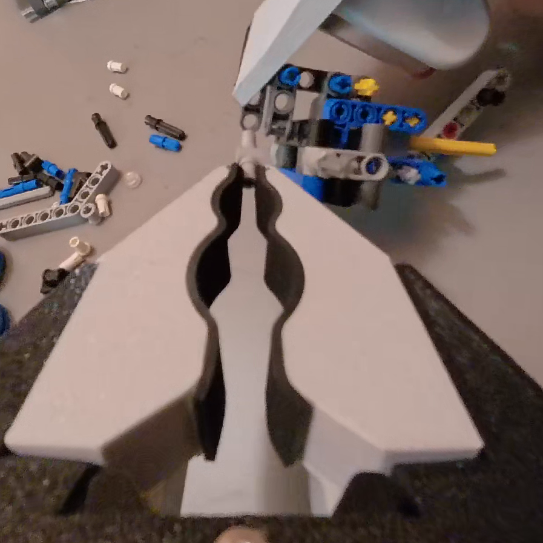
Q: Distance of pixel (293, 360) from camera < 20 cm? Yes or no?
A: yes
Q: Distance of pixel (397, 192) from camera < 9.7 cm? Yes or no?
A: no
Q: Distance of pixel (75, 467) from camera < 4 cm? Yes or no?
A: no
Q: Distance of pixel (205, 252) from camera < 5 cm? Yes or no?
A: no
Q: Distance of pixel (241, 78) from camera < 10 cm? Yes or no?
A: no
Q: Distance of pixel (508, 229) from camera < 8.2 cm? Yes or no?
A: no
